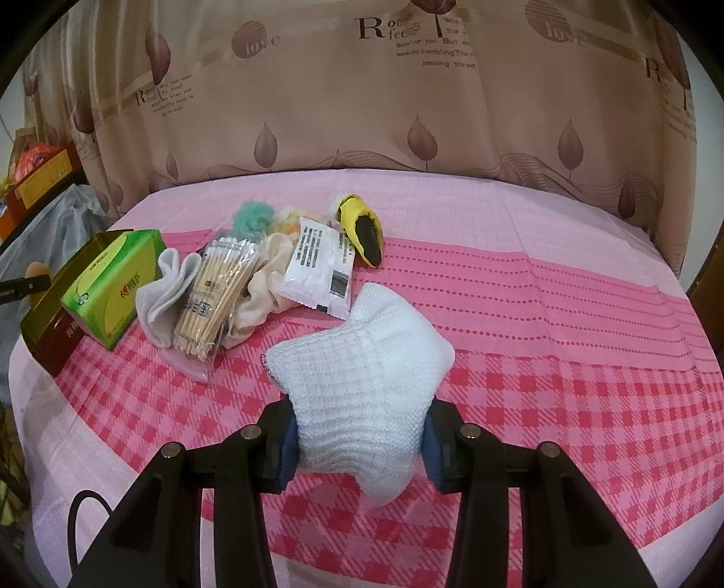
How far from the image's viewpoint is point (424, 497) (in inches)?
4.84

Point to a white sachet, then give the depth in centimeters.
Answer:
[319,267], 22.4 centimeters

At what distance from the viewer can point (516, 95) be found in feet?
0.925

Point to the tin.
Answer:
(50, 326)

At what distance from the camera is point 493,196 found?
35.8 centimetres

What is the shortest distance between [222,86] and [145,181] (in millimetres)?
415

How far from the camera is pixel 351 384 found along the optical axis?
10.1 cm

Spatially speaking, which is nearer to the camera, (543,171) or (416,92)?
(416,92)

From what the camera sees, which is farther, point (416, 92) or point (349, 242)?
point (416, 92)

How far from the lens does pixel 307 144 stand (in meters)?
0.427

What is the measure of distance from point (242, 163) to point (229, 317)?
0.427m

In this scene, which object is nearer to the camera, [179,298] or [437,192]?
[179,298]

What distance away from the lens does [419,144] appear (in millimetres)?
387

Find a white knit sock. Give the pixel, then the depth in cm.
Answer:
(362,388), 10.0 cm

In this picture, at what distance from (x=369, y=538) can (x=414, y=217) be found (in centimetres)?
32.0

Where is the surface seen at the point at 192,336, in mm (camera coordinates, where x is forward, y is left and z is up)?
(178, 125, -22)

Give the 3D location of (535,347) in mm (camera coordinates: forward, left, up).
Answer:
(184, -134, -32)

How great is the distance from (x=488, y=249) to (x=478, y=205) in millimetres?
106

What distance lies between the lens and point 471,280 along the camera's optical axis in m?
0.242

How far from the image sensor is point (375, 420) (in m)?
0.093
